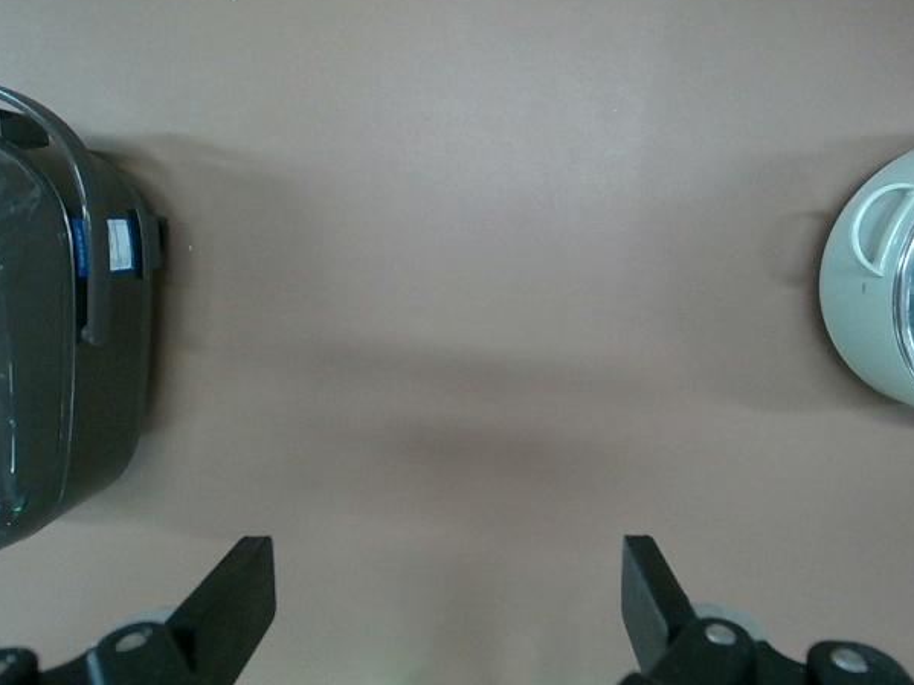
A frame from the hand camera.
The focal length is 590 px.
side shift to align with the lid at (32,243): 329 millimeters to the left.
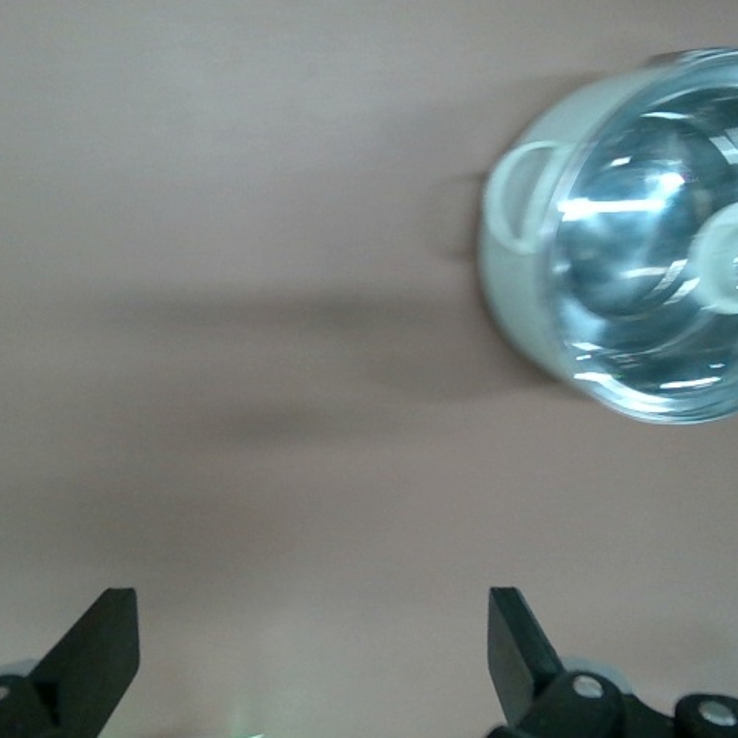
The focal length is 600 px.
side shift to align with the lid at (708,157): 274 millimeters to the right.
